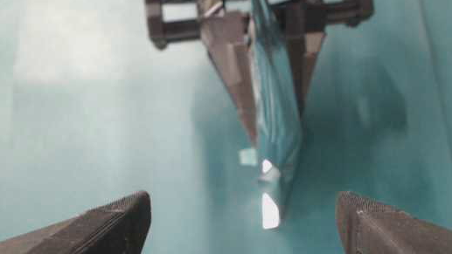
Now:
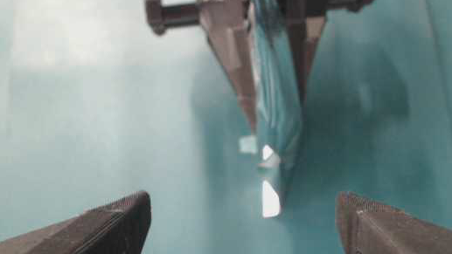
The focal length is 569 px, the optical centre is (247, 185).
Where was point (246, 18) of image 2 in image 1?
[246, 34]
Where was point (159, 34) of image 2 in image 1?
[160, 48]
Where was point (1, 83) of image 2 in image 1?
[4, 96]
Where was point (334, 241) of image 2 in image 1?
[333, 253]
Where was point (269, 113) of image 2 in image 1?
[269, 127]
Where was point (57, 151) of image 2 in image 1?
[59, 163]
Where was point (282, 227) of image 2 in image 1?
[282, 237]
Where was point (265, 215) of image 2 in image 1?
[265, 226]
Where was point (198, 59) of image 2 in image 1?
[198, 73]
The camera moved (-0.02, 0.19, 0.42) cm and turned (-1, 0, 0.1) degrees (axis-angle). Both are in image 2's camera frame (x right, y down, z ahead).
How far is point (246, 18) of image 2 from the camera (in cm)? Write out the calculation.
Match in image 1: (246, 34)
Lens distortion: small
Without the rotation = (246, 34) rotated by (1, 0, -0.1) degrees = (246, 23)
Shift in y = 23 − 18 = 5 px, too small to triangulate
Depth by eye ≈ 35.9 cm
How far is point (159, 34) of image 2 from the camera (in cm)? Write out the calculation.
Match in image 1: (160, 48)
Lens distortion: small
Without the rotation = (160, 48) rotated by (1, 0, -0.1) degrees = (159, 38)
Shift in y = 38 − 34 = 4 px, too small to triangulate
Depth by eye ≈ 38.4 cm
